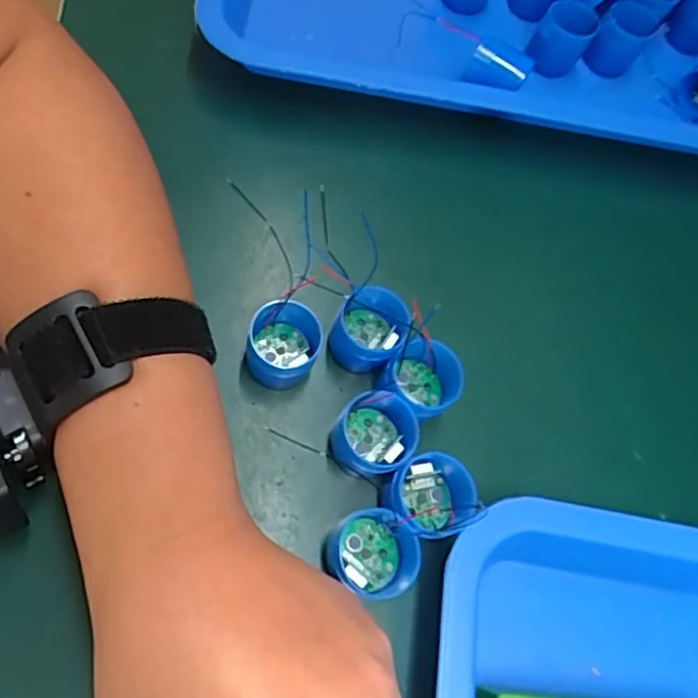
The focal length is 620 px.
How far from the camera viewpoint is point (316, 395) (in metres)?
0.27

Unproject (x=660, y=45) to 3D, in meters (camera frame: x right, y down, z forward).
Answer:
(0.199, -0.196, 0.401)

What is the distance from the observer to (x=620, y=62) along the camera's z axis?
1.229ft

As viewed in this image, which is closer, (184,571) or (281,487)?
(184,571)

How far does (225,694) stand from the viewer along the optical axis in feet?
0.54

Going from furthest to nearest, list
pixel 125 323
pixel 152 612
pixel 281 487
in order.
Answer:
pixel 281 487, pixel 125 323, pixel 152 612

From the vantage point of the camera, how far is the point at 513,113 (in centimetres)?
33.8

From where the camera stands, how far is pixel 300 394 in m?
0.27

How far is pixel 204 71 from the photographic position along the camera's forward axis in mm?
299

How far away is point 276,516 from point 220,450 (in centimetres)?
5.7

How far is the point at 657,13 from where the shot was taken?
0.36 meters

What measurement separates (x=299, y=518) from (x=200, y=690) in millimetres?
90

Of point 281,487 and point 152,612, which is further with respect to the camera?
point 281,487

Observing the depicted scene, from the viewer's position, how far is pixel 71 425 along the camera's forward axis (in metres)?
0.19

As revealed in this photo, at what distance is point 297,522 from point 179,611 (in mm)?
82

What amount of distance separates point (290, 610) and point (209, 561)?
28 mm

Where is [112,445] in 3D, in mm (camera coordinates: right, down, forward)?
(-72, 29, 187)

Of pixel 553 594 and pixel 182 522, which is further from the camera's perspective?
pixel 553 594

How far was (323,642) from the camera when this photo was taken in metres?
0.18

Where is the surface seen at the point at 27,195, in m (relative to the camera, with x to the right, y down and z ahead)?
(-0.111, -0.053, 0.200)

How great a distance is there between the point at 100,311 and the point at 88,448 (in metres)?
0.04

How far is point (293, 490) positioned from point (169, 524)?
0.08m

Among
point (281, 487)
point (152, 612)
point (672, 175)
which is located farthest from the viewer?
point (672, 175)
